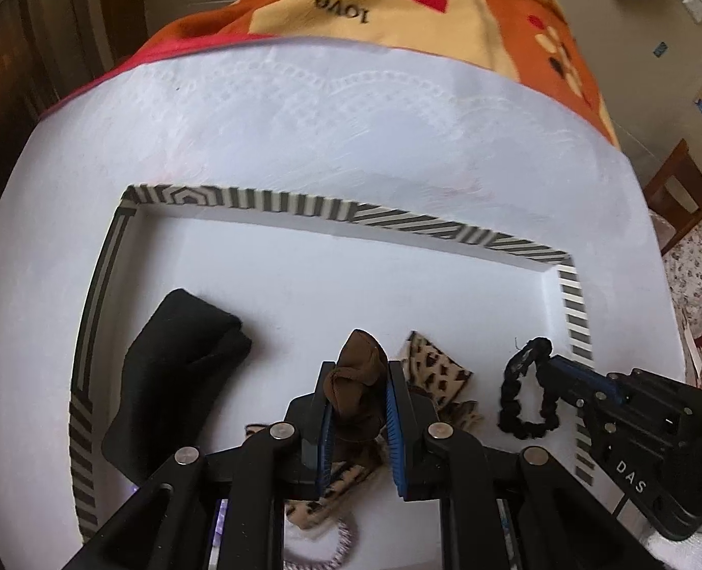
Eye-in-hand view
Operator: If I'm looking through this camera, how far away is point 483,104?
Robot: 22.1 cm
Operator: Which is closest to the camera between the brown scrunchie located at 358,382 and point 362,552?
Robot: the brown scrunchie located at 358,382
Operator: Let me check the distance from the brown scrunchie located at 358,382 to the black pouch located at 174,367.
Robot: 9.2 cm
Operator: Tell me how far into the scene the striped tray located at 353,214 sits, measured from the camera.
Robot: 18.6 cm
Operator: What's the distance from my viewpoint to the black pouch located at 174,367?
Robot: 12.9 cm
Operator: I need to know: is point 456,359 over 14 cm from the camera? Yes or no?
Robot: yes
